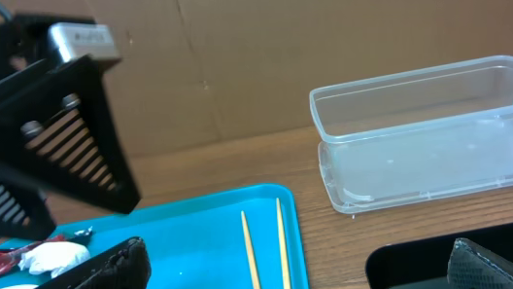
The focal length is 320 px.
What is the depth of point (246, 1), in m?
0.529
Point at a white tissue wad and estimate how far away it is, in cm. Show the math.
Pixel: (54, 257)
Edges: (29, 271), (79, 244)
Apparent size = √((79 − 29)² + (271 − 244)²) = 57 px
Real size ≈ 6.2 cm
Depth = focal length × real size ÷ apparent size = 320 × 6.2 ÷ 57 = 34.8 cm
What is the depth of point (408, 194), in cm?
38.4
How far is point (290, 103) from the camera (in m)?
0.617
